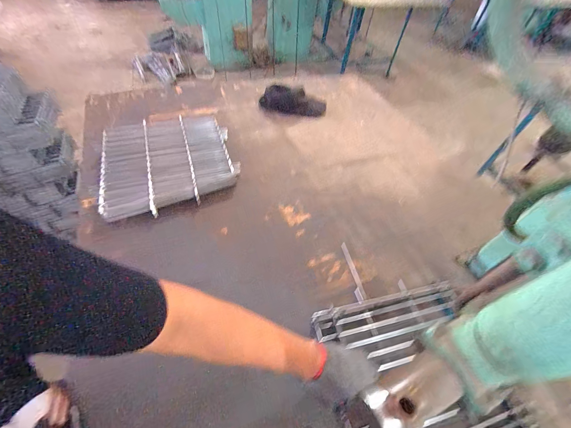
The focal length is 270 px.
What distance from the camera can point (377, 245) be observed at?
2.344 feet

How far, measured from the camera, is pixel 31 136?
1.063 meters

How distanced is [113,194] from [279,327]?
55.0cm

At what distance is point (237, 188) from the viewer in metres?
0.782

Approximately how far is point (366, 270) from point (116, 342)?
0.538 m

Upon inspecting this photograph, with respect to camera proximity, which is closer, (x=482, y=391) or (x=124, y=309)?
(x=124, y=309)

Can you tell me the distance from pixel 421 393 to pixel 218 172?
2.248 ft

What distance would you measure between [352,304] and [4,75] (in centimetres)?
143.6

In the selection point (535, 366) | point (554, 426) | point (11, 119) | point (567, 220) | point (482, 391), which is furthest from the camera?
point (11, 119)

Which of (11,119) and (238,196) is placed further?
(11,119)

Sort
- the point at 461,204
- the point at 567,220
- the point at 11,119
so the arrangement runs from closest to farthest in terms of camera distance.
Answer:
the point at 567,220
the point at 461,204
the point at 11,119

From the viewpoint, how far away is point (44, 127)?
1.083 m

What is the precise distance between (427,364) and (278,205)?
20.72 inches

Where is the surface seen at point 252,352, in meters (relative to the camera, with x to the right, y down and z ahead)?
(-0.049, 0.206, 0.396)

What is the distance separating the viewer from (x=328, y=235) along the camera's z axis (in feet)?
2.396

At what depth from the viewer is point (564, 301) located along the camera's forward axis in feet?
0.724

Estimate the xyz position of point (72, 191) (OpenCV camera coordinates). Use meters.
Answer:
(-1.024, -0.108, 1.284)

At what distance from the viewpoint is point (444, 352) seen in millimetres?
343

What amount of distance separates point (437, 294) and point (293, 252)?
353 mm

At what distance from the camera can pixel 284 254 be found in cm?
68.7

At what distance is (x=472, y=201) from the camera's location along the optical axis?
0.870 meters

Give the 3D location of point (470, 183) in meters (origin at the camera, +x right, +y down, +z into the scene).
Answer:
(0.637, -0.105, 0.921)

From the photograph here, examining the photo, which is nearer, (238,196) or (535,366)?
(535,366)
